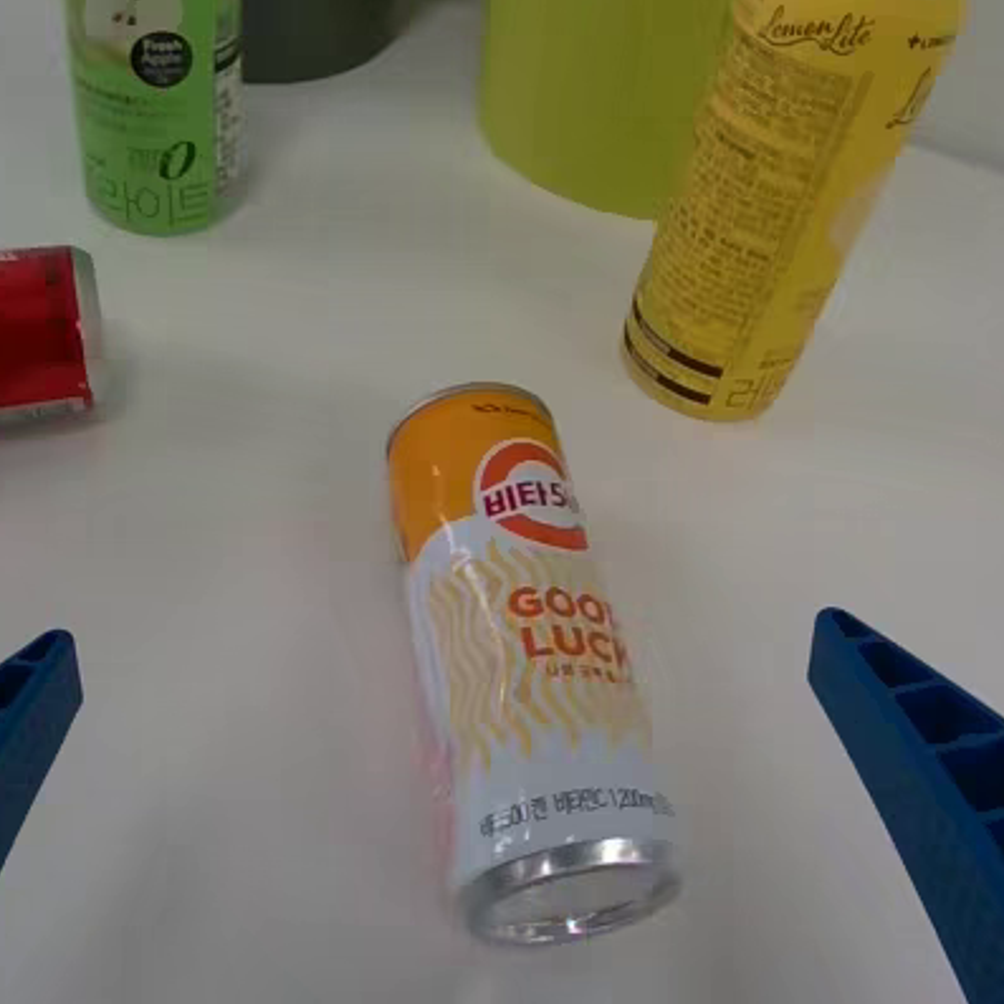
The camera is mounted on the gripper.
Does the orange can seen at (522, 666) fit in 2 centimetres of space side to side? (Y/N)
N
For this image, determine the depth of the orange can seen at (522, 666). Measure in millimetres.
220 millimetres.
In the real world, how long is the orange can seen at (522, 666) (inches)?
Best guess, 5.5 inches.
